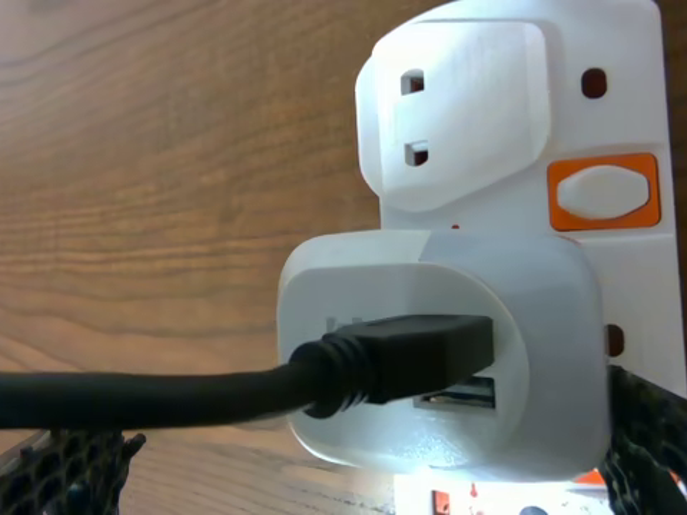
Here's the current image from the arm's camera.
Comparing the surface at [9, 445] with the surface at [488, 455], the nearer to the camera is the surface at [488, 455].
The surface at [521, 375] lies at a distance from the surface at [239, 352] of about 134mm.
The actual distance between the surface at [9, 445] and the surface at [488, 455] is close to 338mm.
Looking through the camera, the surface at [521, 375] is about 74mm away.
